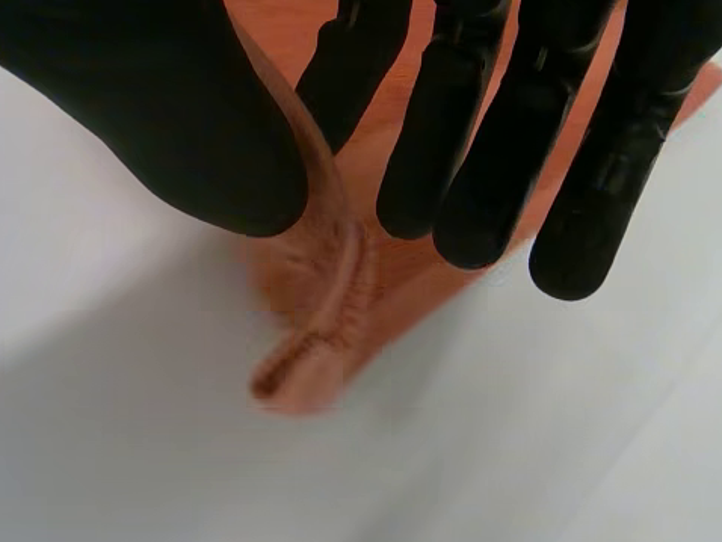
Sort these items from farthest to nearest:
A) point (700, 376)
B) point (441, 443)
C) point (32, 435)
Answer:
point (700, 376), point (441, 443), point (32, 435)

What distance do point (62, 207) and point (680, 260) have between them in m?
0.27

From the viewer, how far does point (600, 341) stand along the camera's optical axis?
247 mm

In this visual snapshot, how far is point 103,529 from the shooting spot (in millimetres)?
164

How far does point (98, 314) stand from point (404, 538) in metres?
0.12

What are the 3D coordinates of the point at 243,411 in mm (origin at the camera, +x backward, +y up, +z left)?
(-184, -43, 36)

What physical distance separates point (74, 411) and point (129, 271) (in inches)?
1.69

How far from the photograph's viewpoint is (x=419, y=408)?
0.677 ft

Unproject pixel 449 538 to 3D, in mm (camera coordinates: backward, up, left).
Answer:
(-200, -92, -30)

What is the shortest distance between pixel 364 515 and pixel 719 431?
0.588 ft

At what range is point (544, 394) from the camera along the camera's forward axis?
229 mm

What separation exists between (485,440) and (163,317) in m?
0.12

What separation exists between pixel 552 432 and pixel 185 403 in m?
0.14

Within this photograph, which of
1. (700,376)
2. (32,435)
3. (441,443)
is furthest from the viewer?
(700,376)

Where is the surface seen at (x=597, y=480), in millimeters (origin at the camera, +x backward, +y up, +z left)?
(-230, -83, -94)

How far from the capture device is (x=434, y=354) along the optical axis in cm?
21.4

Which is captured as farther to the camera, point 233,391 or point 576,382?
point 576,382

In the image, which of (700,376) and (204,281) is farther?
(700,376)

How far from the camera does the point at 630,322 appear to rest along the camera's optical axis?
0.26m

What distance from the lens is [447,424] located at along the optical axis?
209mm

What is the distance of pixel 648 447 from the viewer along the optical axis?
24.4 cm

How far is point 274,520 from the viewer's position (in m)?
0.18
